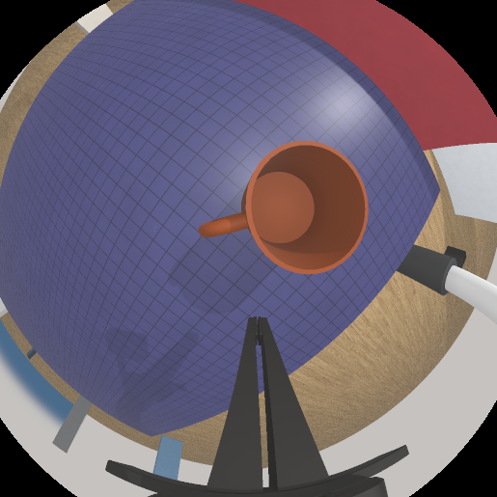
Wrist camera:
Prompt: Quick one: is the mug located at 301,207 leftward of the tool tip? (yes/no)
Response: no

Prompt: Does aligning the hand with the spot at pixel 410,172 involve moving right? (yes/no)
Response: yes

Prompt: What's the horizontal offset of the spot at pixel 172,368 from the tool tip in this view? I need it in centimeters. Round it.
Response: left: 13 cm

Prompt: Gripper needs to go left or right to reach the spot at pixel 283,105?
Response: right

